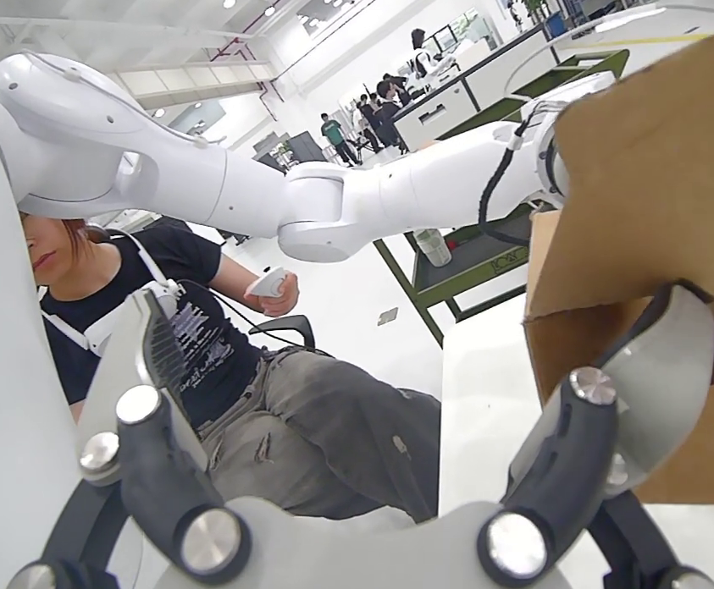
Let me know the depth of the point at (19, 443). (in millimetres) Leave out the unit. 251
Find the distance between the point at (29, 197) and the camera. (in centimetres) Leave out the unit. 35.0
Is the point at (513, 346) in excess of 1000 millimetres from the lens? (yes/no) No.
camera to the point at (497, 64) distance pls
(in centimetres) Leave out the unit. 156.4
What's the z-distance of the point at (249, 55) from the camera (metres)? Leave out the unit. 5.627
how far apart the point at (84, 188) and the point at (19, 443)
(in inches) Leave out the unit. 9.2
